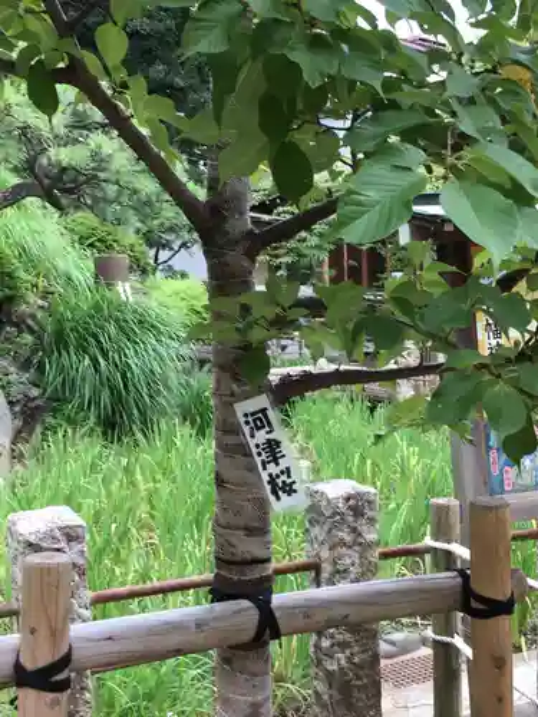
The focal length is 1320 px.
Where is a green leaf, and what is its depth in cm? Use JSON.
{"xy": [380, 195], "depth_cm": 137.2}
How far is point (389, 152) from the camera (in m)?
1.407
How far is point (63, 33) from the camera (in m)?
1.846
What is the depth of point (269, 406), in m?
1.996
